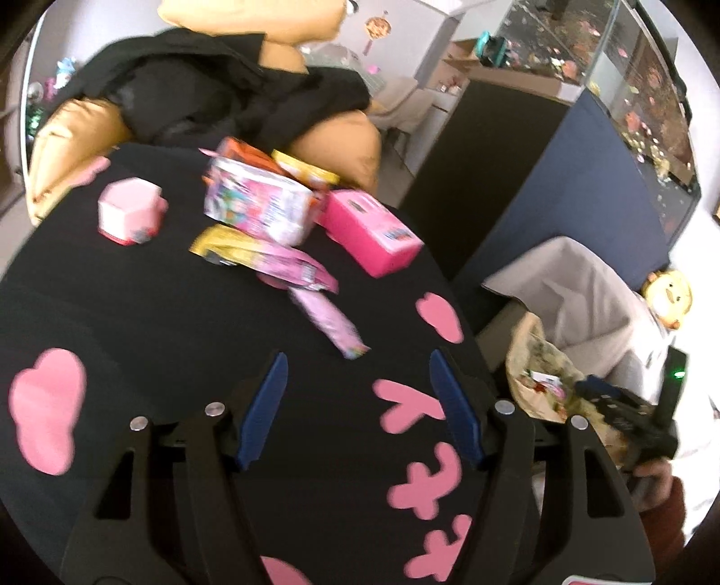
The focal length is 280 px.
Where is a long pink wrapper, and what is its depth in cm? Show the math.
Location: (328, 319)
Edges: (299, 288), (362, 355)
Apparent size = √((362 − 299)² + (355 − 288)²) = 92 px
Physical size ≈ 7.6 cm
Distance from the camera = focal length × physical size ÷ apparent size = 280 × 7.6 ÷ 92 = 23.1 cm
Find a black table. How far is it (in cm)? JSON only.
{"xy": [135, 324], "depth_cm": 15.3}
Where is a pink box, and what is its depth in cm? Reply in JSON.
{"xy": [373, 236], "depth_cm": 30.1}
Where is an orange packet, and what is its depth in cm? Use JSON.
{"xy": [243, 150], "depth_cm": 26.1}
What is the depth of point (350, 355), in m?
0.22
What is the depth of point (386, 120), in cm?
183.1
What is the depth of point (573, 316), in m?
0.40
